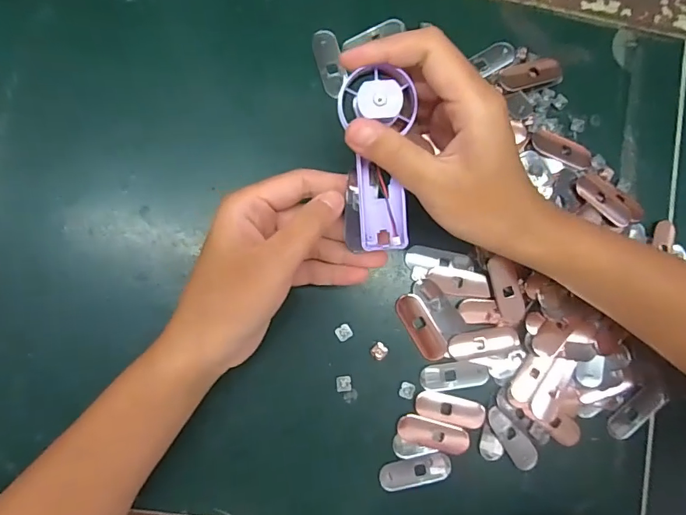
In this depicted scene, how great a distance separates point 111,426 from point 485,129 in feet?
0.805

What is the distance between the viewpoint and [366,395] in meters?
0.321

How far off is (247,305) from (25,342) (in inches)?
7.34

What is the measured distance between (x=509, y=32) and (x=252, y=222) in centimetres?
25.3

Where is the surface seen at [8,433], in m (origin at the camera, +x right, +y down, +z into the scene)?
(-0.214, 0.113, 0.297)

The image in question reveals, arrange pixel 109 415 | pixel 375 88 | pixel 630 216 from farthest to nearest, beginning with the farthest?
pixel 630 216 → pixel 109 415 → pixel 375 88

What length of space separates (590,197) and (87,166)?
0.369 m

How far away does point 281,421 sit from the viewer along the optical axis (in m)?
0.306

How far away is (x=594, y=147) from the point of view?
0.347m

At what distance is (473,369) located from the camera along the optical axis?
32.5cm

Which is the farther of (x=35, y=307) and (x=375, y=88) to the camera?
(x=35, y=307)

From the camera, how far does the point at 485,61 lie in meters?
0.340

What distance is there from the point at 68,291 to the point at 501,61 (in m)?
0.356

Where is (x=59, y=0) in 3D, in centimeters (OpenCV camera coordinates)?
(-19.7, -17.9, 31.7)

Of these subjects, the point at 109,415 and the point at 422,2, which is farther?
the point at 422,2

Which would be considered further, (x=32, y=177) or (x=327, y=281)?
(x=32, y=177)

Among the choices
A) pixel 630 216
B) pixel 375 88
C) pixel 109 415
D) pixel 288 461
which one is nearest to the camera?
pixel 375 88

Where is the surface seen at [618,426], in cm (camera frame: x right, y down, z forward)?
(20.1, 12.3, 33.6)

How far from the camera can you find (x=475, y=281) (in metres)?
0.331

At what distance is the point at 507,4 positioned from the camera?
1.135ft

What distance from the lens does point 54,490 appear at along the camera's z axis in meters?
0.254

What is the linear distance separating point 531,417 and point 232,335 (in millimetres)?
221

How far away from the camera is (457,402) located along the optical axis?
1.068ft
